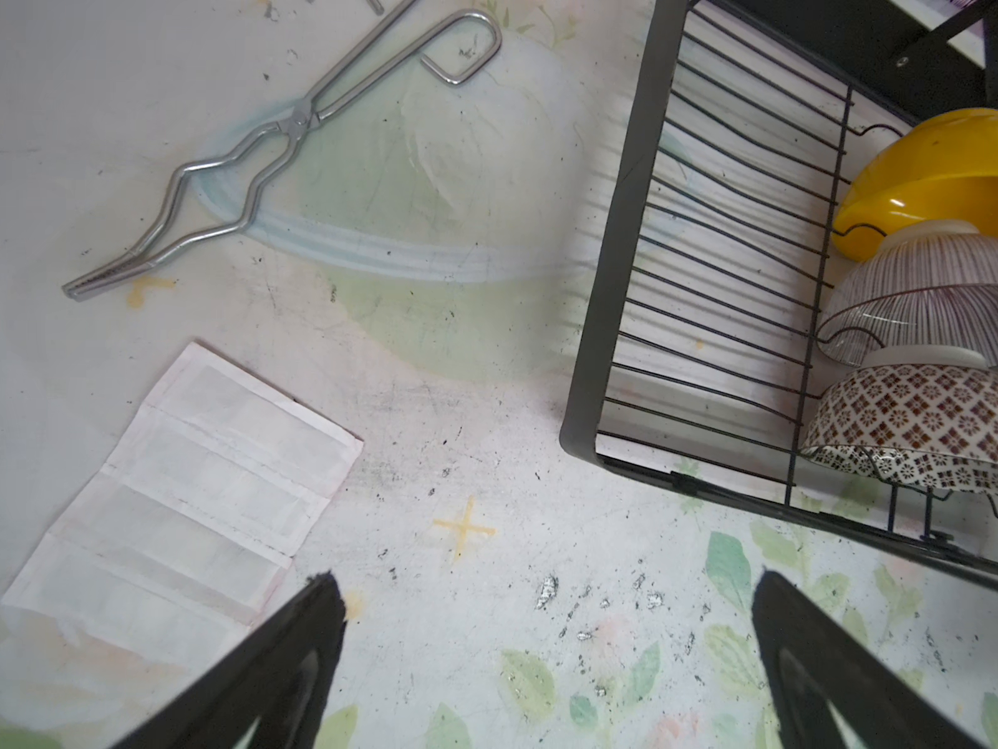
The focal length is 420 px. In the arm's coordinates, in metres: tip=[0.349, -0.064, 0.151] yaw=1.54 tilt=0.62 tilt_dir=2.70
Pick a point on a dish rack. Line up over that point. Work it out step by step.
Dish rack: pixel (704, 372)
Going straight down, the gripper lands at: (476, 487)
Gap right in the image ≈ 0.145 m
Gap up in the image ≈ 0.060 m
Image right, in the arm's axes = (cos(yaw), sin(yaw)) = (cos(1.54), sin(1.54)) = (0.031, 1.000)
Image up, in the arm's axes = (-sin(yaw), cos(yaw)) = (-1.000, 0.031)
Move = gap right × image right + gap up × image up = 0.145 × (0.031, 1.000) + 0.060 × (-1.000, 0.031) = (-0.056, 0.147) m
Target = tip + move = (0.349, -0.064) + (-0.056, 0.147) = (0.293, 0.083) m
Distance to move = √((-0.056)² + 0.147²) = 0.157 m
Lined up before moving (within 0.02 m)? 0.157 ≥ 0.02, so no
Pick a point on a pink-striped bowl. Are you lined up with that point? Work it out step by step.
Pink-striped bowl: pixel (949, 287)
Going straight down, the gripper lands at: (476, 487)
Gap right in the image ≈ 0.183 m
Gap up in the image ≈ 0.087 m
Image right, in the arm's axes = (cos(yaw), sin(yaw)) = (cos(1.54), sin(1.54)) = (0.031, 1.000)
Image up, in the arm's axes = (-sin(yaw), cos(yaw)) = (-1.000, 0.031)
Move = gap right × image right + gap up × image up = 0.183 × (0.031, 1.000) + 0.087 × (-1.000, 0.031) = (-0.081, 0.186) m
Target = tip + move = (0.349, -0.064) + (-0.081, 0.186) = (0.268, 0.122) m
Distance to move = √((-0.081)² + 0.186²) = 0.203 m
Lined up (within 0.02 m)? 0.203 ≥ 0.02, so no
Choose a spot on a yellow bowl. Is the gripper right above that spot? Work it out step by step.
Yellow bowl: pixel (983, 167)
Going straight down, the gripper lands at: (476, 487)
Gap right in the image ≈ 0.199 m
Gap up in the image ≈ 0.135 m
Image right, in the arm's axes = (cos(yaw), sin(yaw)) = (cos(1.54), sin(1.54)) = (0.031, 1.000)
Image up, in the arm's axes = (-sin(yaw), cos(yaw)) = (-1.000, 0.031)
Move = gap right × image right + gap up × image up = 0.199 × (0.031, 1.000) + 0.135 × (-1.000, 0.031) = (-0.129, 0.203) m
Target = tip + move = (0.349, -0.064) + (-0.129, 0.203) = (0.220, 0.139) m
Distance to move = √((-0.129)² + 0.203²) = 0.241 m
Lined up (within 0.02 m)? 0.241 ≥ 0.02, so no
